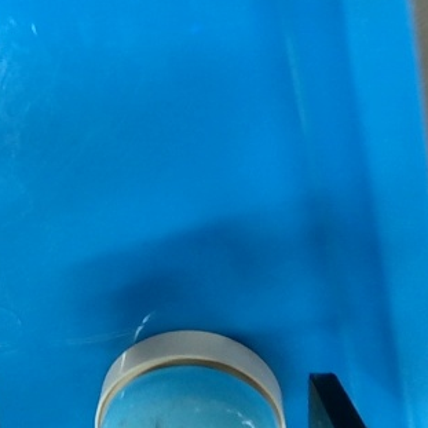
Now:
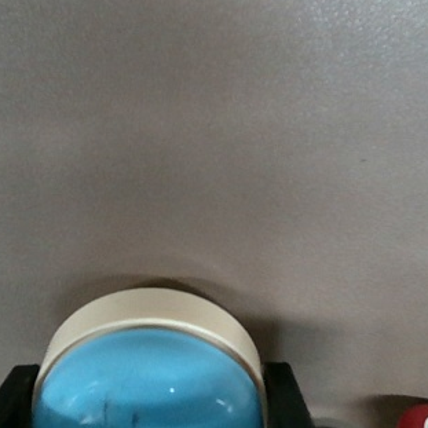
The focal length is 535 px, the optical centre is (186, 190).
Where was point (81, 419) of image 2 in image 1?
moved
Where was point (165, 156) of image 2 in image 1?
out of view
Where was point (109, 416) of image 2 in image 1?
moved
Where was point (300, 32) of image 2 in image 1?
out of view
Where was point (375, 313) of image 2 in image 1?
out of view
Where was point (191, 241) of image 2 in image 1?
out of view
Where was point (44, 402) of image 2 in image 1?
moved
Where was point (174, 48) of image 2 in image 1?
out of view
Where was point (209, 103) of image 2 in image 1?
out of view
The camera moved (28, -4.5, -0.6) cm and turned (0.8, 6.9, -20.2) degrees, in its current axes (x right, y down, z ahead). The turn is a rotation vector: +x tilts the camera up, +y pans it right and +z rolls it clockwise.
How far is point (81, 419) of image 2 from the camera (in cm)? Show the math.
Match in image 1: it moved, so can't triangulate
Depth ≈ 11.9 cm
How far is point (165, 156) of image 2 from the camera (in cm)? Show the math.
Match in image 1: out of view, so can't triangulate
Depth ≈ 14.0 cm
